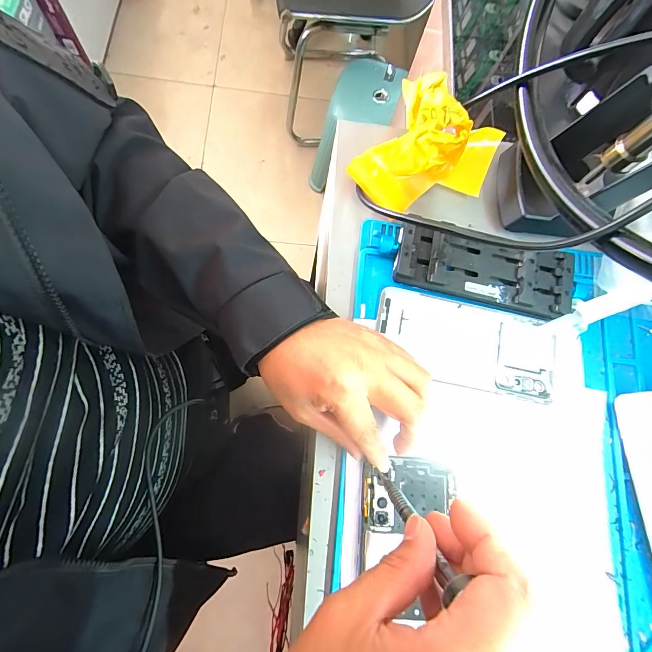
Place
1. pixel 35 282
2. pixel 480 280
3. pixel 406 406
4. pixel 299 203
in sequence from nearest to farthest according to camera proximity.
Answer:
pixel 35 282, pixel 406 406, pixel 480 280, pixel 299 203

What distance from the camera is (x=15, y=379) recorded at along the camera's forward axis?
0.197 m

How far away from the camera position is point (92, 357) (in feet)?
0.928

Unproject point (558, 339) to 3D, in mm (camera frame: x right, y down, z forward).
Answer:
(199, 12, 297)

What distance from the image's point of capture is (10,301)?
0.584 ft

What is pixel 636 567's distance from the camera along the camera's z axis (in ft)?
0.886

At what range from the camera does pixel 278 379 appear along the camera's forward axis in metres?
0.236

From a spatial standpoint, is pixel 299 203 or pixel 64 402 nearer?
pixel 64 402

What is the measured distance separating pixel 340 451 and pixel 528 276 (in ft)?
0.710

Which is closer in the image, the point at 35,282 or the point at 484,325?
the point at 35,282

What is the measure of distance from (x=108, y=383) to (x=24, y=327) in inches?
3.57

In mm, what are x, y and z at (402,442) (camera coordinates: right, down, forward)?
(54, 83, 244)

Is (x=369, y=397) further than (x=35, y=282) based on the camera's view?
Yes

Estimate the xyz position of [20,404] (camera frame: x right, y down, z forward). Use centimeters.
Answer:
(-18.2, 4.7, 20.1)

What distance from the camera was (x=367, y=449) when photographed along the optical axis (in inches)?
9.40

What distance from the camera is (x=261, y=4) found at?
1357 mm

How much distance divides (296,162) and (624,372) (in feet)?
3.610

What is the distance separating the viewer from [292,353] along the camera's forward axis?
234 mm

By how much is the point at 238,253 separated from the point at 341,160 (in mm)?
171

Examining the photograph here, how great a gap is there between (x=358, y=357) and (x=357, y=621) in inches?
5.27

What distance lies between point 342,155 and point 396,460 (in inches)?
11.49

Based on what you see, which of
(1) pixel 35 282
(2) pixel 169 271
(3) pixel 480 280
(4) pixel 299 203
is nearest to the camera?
(1) pixel 35 282

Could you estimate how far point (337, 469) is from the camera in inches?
10.60
